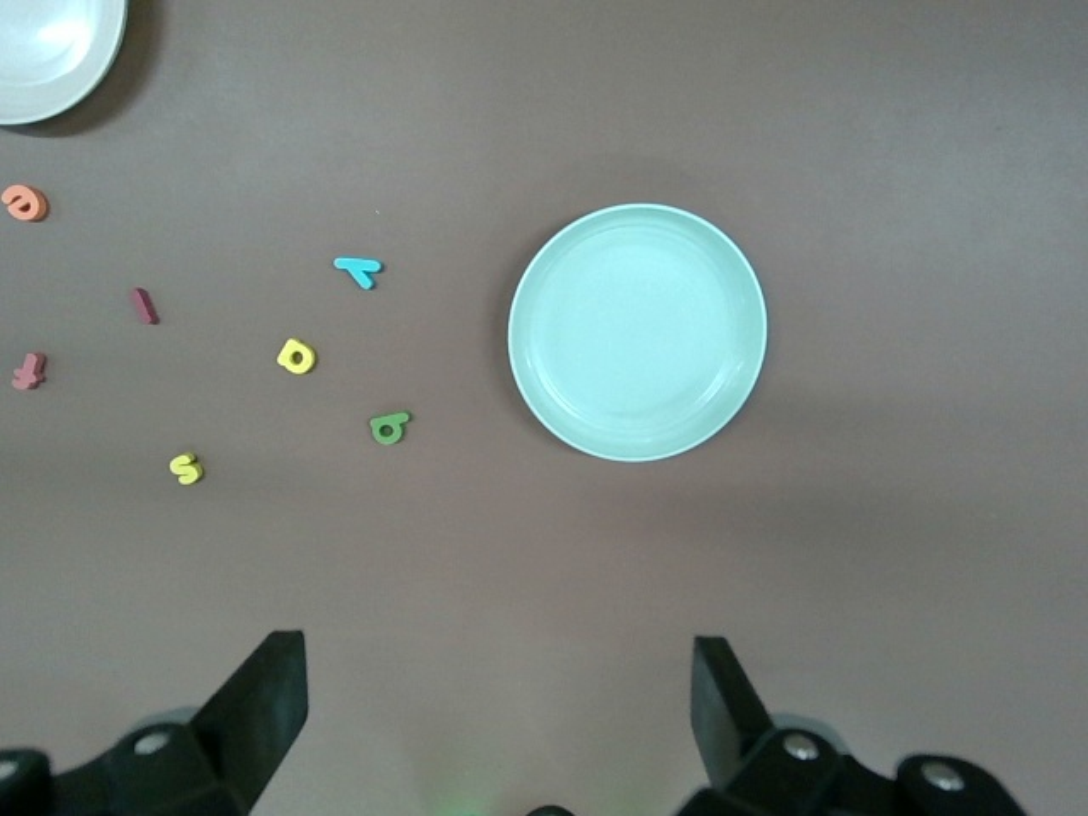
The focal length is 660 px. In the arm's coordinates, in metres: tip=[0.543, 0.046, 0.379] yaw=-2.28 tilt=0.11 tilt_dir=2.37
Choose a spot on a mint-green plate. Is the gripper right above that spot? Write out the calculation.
Mint-green plate: pixel (638, 332)
Spot straight below the gripper: (532, 380)
Gap right in the picture ≈ 0.085 m
Gap up in the picture ≈ 0.035 m
Picture right, in the arm's axes = (cos(yaw), sin(yaw)) = (cos(-2.28), sin(-2.28)) = (-0.651, -0.759)
Picture up, in the arm's axes = (-sin(yaw), cos(yaw)) = (0.759, -0.651)
Move = gap right × picture right + gap up × picture up = 0.085 × (-0.651, -0.759) + 0.035 × (0.759, -0.651) = (-0.029, -0.087) m
Target = tip + move = (0.543, 0.046) + (-0.029, -0.087) = (0.514, -0.041) m
Distance to move = √((-0.029)² + (-0.087)²) = 0.092 m
Lined up (within 0.02 m)? 0.092 ≥ 0.02, so no
